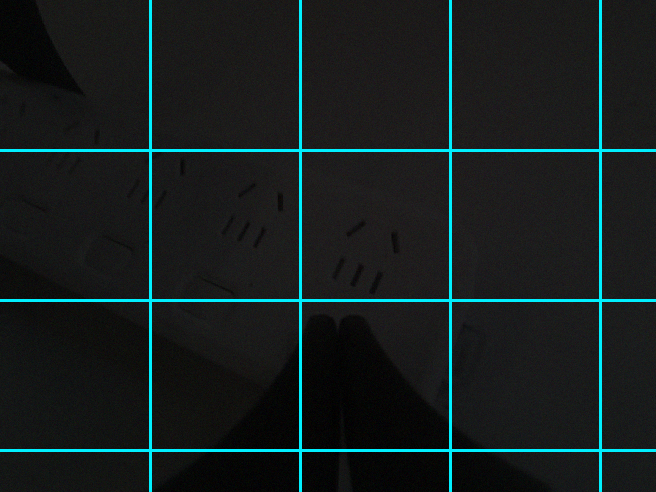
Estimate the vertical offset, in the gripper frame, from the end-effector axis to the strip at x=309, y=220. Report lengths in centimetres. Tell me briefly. Approximately 2.1 centimeters up.
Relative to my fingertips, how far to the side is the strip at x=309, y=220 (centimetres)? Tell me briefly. Estimate: 0.4 centimeters to the left.
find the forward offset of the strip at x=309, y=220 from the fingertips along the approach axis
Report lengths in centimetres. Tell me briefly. Estimated 4.0 centimeters.
